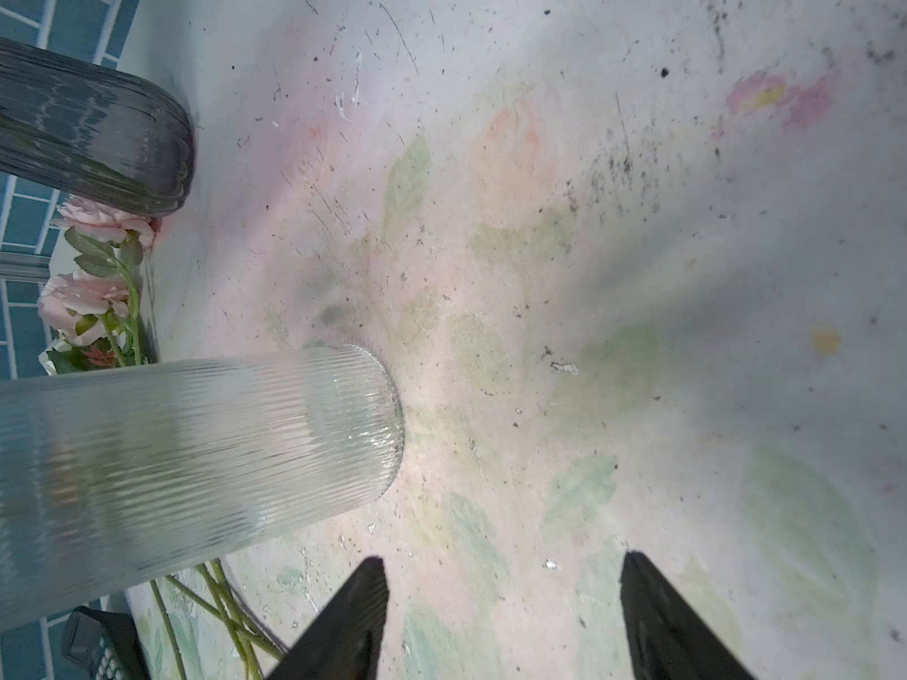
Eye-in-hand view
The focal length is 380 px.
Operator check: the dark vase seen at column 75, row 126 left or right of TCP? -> left
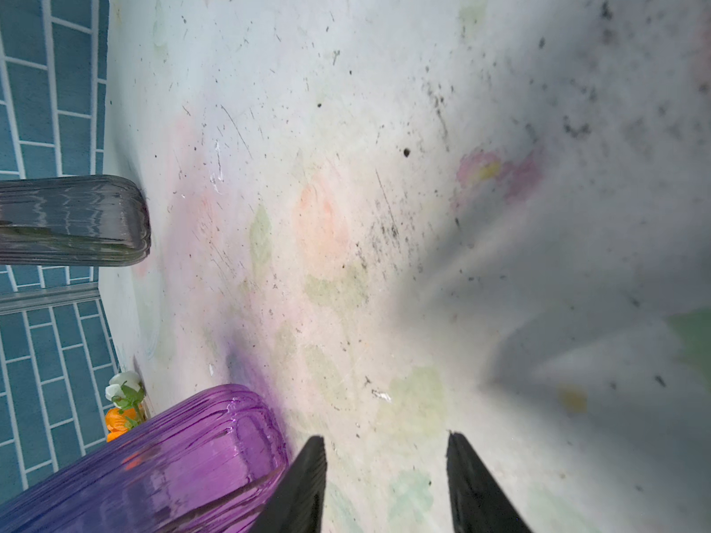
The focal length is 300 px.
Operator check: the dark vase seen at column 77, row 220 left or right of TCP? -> left
